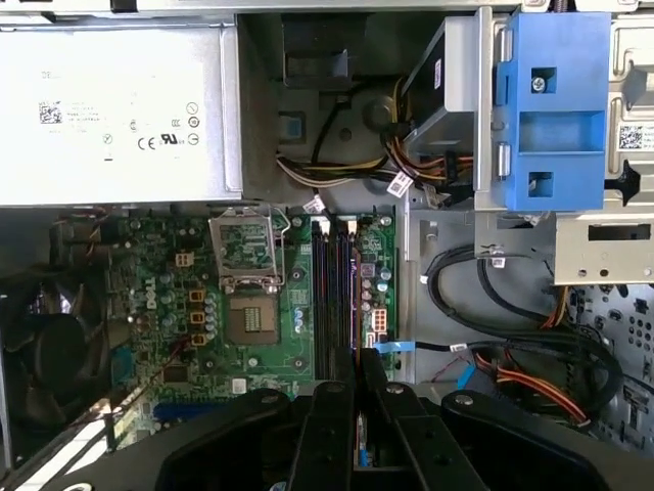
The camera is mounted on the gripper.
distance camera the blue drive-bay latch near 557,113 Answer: 6.7 in
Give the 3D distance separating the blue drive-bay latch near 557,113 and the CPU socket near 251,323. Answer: 10.2 in
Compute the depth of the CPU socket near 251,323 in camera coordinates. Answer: 13.2 in
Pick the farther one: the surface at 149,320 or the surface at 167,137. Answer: the surface at 149,320
